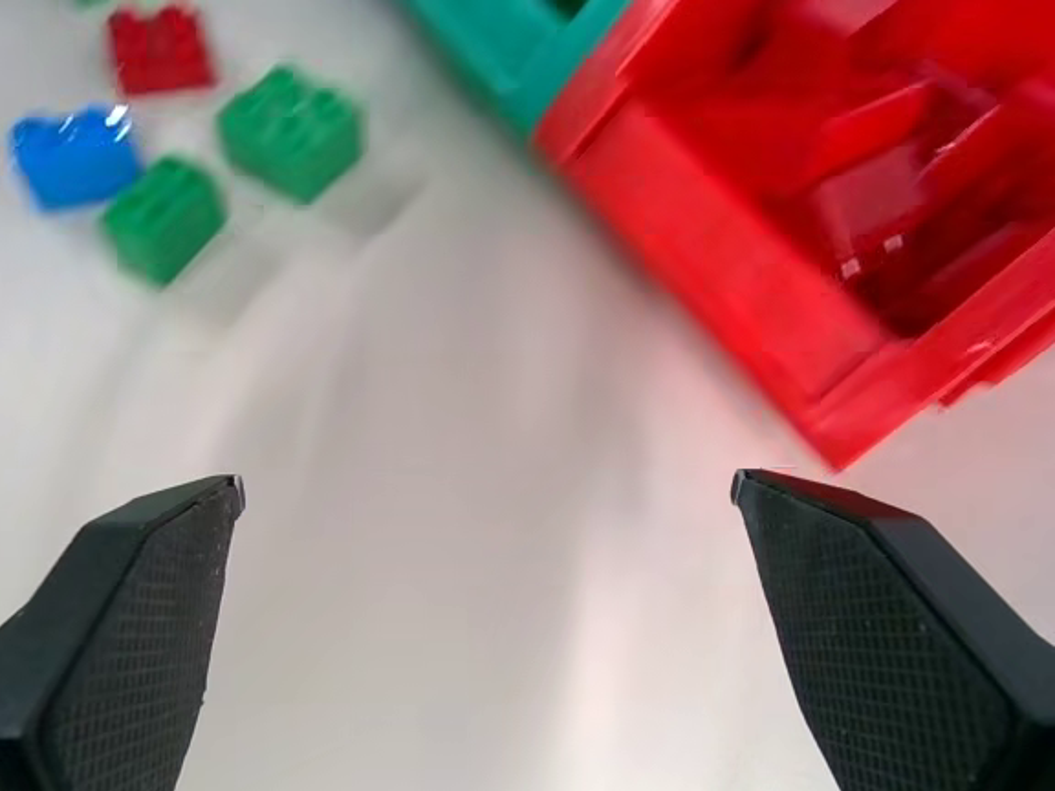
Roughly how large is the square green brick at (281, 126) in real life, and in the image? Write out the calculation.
Real size ≈ 4.3 cm
Edge pixels: (231, 99), (353, 166)
Size in pixels = √((353 - 231)² + (166 - 99)²) = 139 px
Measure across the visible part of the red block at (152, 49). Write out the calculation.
Real size ≈ 3.1 cm
Edge pixels: (112, 54), (205, 44)
Size in pixels = √((205 - 112)² + (54 - 44)²) = 94 px
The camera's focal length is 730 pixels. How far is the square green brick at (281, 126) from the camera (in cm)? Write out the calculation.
Distance = focal length × real size / size in pixels = 730 × 4.3 / 139 = 22.6 cm
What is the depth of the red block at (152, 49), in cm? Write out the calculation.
Distance = focal length × real size / size in pixels = 730 × 3.1 / 94 = 24.1 cm
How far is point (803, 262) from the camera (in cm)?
17.2
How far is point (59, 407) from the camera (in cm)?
20.5
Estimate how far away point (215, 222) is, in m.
0.224
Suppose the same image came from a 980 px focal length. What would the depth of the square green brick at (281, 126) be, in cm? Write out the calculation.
Distance = focal length × real size / size in pixels = 980 × 4.3 / 139 = 30.3 cm
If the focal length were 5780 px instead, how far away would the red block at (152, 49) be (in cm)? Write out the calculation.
Distance = focal length × real size / size in pixels = 5780 × 3.1 / 94 = 190.6 cm
